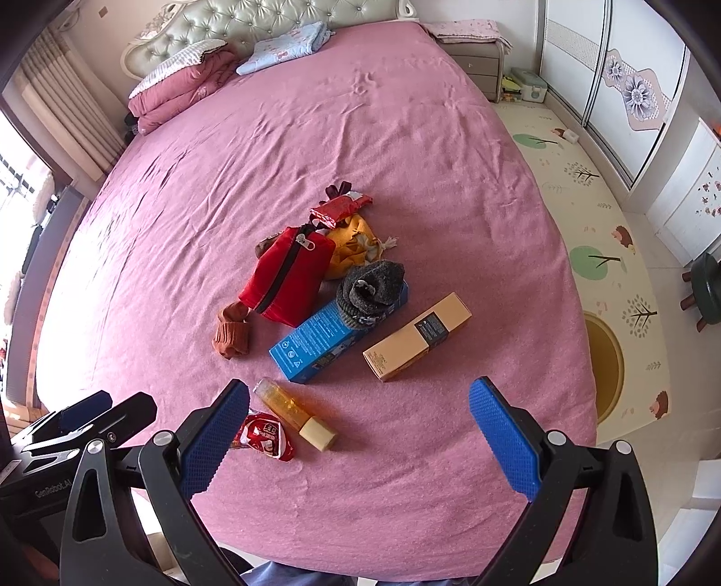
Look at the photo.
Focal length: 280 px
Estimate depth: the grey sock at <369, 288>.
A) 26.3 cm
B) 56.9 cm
A) 26.3 cm
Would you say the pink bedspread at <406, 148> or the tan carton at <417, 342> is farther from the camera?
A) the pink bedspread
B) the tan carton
A) the pink bedspread
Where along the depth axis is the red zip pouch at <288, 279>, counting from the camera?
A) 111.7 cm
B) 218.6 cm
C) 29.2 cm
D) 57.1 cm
C) 29.2 cm
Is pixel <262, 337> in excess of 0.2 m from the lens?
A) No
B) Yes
B) Yes
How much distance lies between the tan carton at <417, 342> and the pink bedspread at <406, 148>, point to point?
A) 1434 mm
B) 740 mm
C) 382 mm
C) 382 mm
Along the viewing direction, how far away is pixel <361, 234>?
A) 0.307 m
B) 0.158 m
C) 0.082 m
A) 0.307 m
